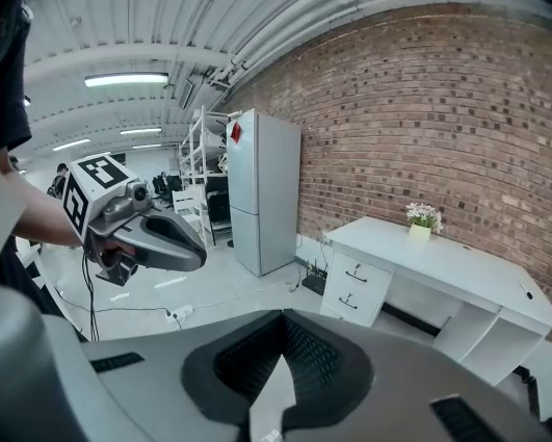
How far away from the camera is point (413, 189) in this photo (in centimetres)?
88.0

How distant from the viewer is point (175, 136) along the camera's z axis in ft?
15.457

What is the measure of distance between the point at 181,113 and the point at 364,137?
16.745 feet

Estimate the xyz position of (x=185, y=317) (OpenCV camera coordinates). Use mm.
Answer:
(-734, 755, 1031)

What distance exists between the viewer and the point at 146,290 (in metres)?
1.261

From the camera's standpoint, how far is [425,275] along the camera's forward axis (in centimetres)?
42.6

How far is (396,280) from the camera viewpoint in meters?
0.965

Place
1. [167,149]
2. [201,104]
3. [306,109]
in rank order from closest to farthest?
[306,109] → [201,104] → [167,149]

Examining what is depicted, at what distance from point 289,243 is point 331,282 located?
957 millimetres

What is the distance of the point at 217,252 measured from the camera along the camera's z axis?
6.980 ft

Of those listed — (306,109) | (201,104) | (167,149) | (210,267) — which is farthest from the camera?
(167,149)

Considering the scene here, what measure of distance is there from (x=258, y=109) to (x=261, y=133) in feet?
4.094

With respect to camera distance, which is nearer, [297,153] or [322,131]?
[322,131]

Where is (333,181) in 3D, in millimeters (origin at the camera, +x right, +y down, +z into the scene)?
(526, -373, 1397)

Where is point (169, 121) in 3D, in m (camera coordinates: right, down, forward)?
(-3.460, -3.303, 4.220)

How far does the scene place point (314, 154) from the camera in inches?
59.34

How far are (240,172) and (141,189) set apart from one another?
1.319 metres

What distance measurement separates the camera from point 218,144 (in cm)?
232.5

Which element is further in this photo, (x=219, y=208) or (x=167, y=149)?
(x=167, y=149)

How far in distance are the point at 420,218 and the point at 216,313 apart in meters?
1.563

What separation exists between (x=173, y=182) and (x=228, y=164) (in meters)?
3.627

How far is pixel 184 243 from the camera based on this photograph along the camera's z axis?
16.7 cm

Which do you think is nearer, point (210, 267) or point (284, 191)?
point (284, 191)
